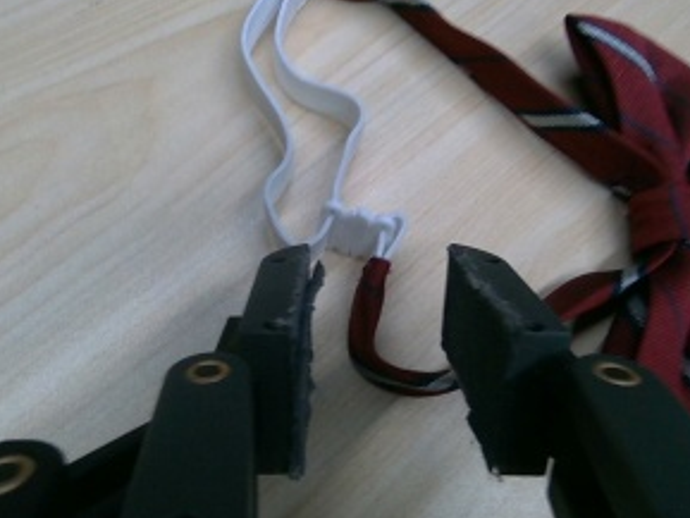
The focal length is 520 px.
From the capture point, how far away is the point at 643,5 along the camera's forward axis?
0.596 feet

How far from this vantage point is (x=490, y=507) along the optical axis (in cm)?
11.3

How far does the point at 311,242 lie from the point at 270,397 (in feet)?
0.173

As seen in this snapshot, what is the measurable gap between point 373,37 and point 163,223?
0.086 meters

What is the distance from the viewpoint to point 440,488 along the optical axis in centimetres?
11.3

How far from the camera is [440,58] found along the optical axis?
0.159m

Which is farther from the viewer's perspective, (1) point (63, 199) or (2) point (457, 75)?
(2) point (457, 75)

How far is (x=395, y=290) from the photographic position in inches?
5.08

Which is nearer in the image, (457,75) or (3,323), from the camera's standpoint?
(3,323)

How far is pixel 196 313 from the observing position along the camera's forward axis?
0.395 ft

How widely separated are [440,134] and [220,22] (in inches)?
2.90

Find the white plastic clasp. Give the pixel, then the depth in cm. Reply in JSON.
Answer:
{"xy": [361, 225], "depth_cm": 12.0}

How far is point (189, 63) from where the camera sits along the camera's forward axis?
147 mm

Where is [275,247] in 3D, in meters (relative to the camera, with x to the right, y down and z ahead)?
(-0.017, -0.003, 0.129)

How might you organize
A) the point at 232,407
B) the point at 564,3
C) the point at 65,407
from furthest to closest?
the point at 564,3, the point at 65,407, the point at 232,407

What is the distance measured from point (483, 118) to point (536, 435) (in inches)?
4.06

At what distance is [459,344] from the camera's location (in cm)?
9.2

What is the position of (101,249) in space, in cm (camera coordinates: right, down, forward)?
(-5.8, -0.2, 12.3)
